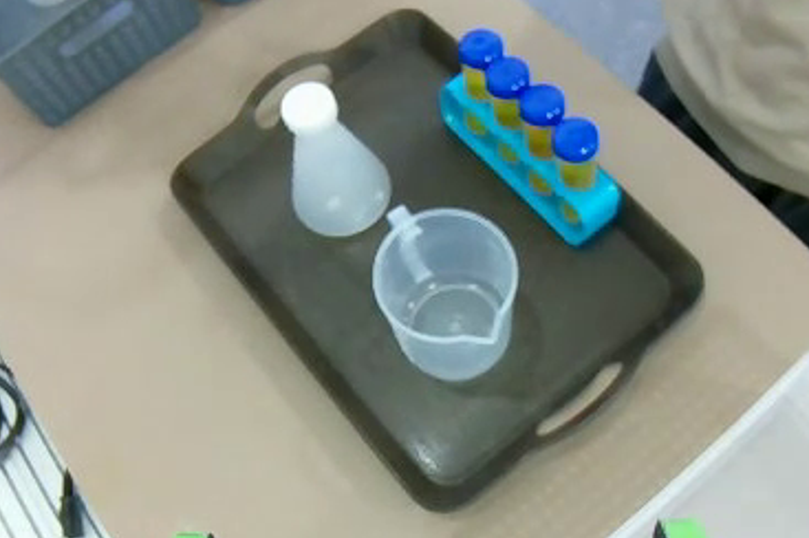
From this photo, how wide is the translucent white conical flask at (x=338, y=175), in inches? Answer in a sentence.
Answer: Edge to edge, the translucent white conical flask at (x=338, y=175) spans 2.4in.
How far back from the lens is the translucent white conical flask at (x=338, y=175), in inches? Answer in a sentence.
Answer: Along the camera's viewing axis, the translucent white conical flask at (x=338, y=175) is 24.0in out.
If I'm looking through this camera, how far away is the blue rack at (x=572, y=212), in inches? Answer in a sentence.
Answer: The blue rack at (x=572, y=212) sits 24.1in from the camera.
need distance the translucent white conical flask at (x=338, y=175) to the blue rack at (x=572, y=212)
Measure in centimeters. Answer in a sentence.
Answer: Taking depth into account, the translucent white conical flask at (x=338, y=175) and the blue rack at (x=572, y=212) are 18.3cm apart.
